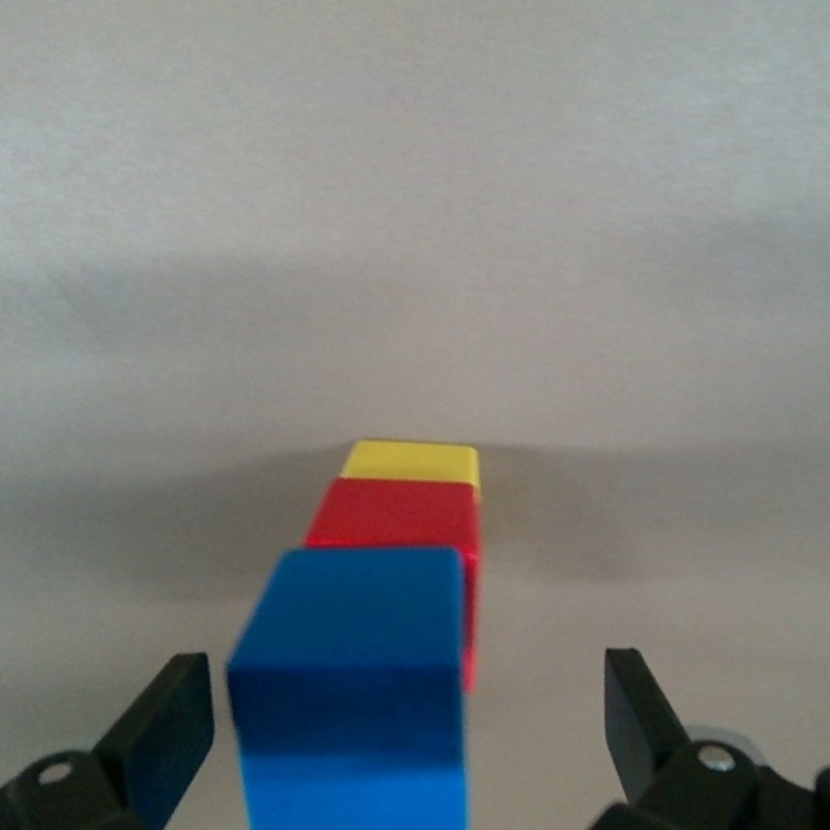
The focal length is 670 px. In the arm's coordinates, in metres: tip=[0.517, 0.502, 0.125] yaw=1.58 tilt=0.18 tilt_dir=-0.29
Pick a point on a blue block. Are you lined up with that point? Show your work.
Blue block: at (346, 695)
Spot straight below the gripper: (408, 661)
Gap right in the picture ~ -0.010 m
Gap up in the picture ~ 0.009 m, ignoring height (the point only appears below the landing spot because of the viewpoint)
Picture right, in the arm's axes = (cos(yaw), sin(yaw)) = (cos(1.58), sin(1.58)) = (-0.009, 1.000)
Picture up, in the arm's axes = (-sin(yaw), cos(yaw)) = (-1.000, -0.009)
Move = gap right * picture right + gap up * picture up = -0.010 * (-0.009, 1.000) + 0.009 * (-1.000, -0.009) = (-0.009, -0.010) m
New position = tip + move = (0.517, 0.502) + (-0.009, -0.010) = (0.508, 0.492) m
Length of the move = sqrt((-0.009)**2 + (-0.010)**2) = 0.013 m
Lined up (within 0.02 m)? 0.013 < 0.02, so yes
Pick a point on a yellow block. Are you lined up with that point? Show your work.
Yellow block: at (372, 459)
Spot straight below the gripper: (408, 661)
Gap right in the picture ~ -0.024 m
Gap up in the picture ~ 0.015 m
Picture right, in the arm's axes = (cos(yaw), sin(yaw)) = (cos(1.58), sin(1.58)) = (-0.009, 1.000)
Picture up, in the arm's axes = (-sin(yaw), cos(yaw)) = (-1.000, -0.009)
Move = gap right * picture right + gap up * picture up = -0.024 * (-0.009, 1.000) + 0.015 * (-1.000, -0.009) = (-0.015, -0.024) m
New position = tip + move = (0.517, 0.502) + (-0.015, -0.024) = (0.502, 0.478) m
Length of the move = sqrt((-0.015)**2 + (-0.024)**2) = 0.028 m
Lined up (within 0.02 m)? 0.028 >= 0.02, so no
